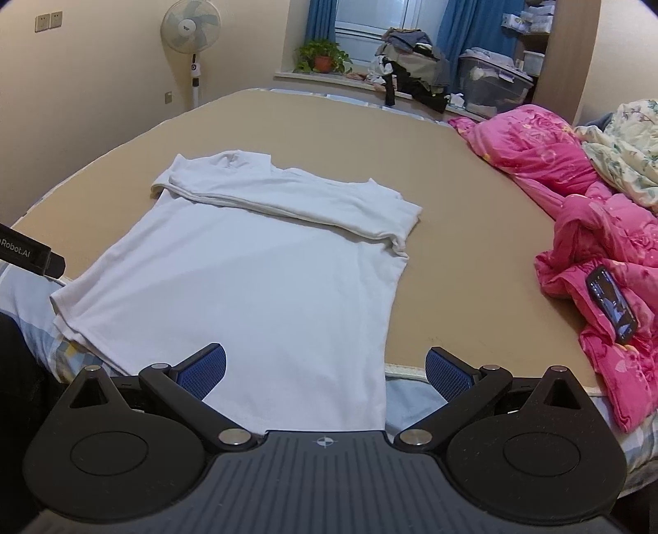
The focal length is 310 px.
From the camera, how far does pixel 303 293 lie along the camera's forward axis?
0.401 m

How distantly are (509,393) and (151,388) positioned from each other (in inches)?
4.15

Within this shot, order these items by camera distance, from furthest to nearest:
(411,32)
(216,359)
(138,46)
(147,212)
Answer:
(411,32) > (138,46) > (147,212) > (216,359)

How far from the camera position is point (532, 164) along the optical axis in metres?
0.906

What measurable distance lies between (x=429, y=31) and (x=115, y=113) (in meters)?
2.599

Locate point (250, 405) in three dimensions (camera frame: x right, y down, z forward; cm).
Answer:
(-7.7, 12.8, 28.7)

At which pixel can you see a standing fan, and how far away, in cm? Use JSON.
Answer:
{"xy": [191, 33], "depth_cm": 142.6}

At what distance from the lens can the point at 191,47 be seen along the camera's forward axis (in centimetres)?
154.5

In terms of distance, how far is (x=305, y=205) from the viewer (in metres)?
0.523

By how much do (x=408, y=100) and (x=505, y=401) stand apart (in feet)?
7.510

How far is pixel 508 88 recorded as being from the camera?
163.4 centimetres

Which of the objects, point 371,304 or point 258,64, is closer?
point 371,304

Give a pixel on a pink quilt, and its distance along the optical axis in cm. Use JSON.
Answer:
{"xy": [584, 214], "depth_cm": 42.6}

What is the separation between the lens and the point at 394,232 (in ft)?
1.673

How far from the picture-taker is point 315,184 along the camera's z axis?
0.585m

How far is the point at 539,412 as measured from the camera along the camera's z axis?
58 mm

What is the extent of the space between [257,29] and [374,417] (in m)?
2.444

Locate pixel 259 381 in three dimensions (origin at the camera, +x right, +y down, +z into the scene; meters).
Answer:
(-0.071, 0.108, 0.307)

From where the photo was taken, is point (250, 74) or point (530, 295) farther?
point (250, 74)

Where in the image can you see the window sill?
[323,79]

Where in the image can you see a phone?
(612,309)
